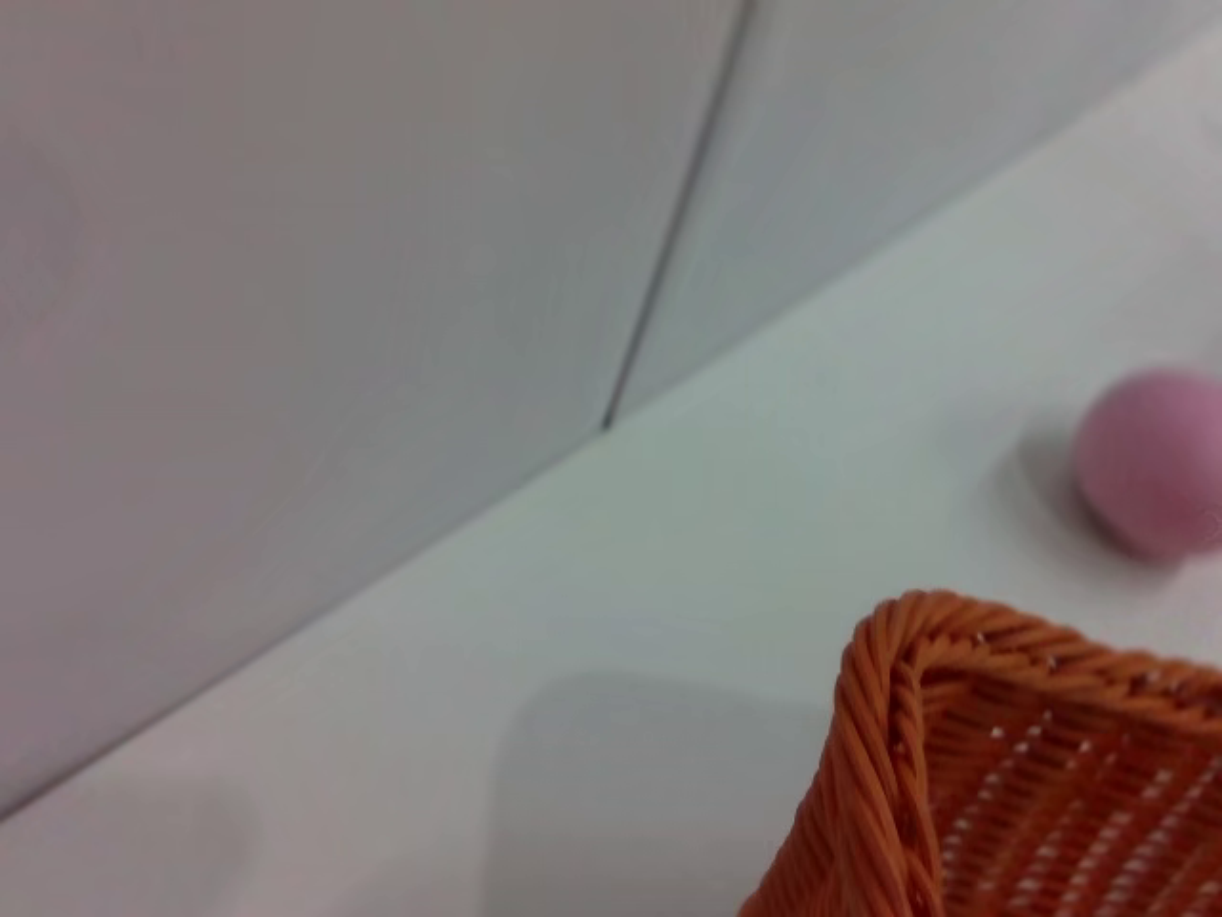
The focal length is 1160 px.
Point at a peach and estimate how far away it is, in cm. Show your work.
Position in the image: (1154, 463)
Endpoints: (1145, 371), (1145, 562)
Apparent span = 562 − 371 = 191 px
Real span ≈ 7.0 cm
Distance = focal length × real span ÷ apparent span = 1160 × 7.0 ÷ 191 = 42.5 cm
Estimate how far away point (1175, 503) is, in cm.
40.5
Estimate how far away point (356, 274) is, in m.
0.24
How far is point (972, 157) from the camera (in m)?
0.52
